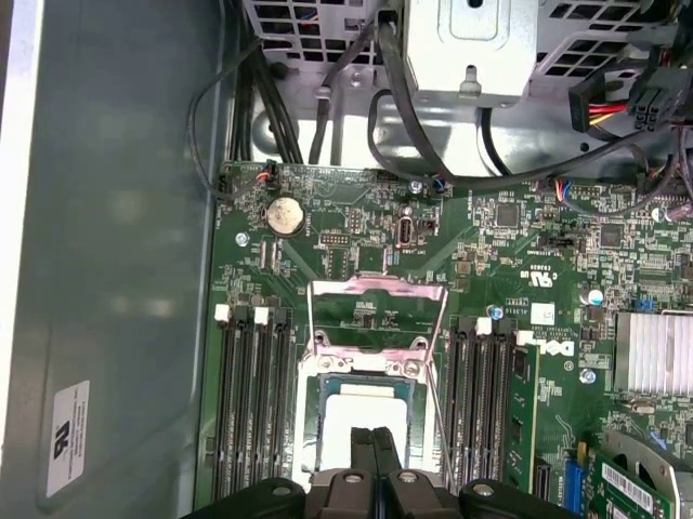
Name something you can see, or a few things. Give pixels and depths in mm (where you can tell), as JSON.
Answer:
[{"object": "drive cage", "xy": [466, 44], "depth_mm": 158}, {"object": "cpu cover", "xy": [368, 285]}]

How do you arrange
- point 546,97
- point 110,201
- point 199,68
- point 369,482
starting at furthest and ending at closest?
1. point 546,97
2. point 199,68
3. point 110,201
4. point 369,482

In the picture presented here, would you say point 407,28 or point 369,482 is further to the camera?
point 407,28

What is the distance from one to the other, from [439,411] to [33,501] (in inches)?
6.99

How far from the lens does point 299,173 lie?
0.789ft

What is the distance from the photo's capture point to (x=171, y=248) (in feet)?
0.632

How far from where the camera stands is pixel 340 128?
0.837 feet

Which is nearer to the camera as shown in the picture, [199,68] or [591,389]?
[199,68]

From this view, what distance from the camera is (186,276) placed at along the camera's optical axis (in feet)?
0.697

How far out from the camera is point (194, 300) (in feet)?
0.736

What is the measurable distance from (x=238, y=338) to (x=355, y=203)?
98 mm

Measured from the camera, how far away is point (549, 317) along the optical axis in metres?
0.235

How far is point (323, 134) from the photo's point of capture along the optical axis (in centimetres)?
25.5

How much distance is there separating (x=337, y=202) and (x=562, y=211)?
0.412 ft

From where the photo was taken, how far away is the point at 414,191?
0.780 ft

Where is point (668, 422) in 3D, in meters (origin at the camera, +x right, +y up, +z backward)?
(0.176, -0.087, -0.232)

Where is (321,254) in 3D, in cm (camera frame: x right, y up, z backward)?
(-1.4, 0.5, -23.8)

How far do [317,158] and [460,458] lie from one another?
7.37 inches
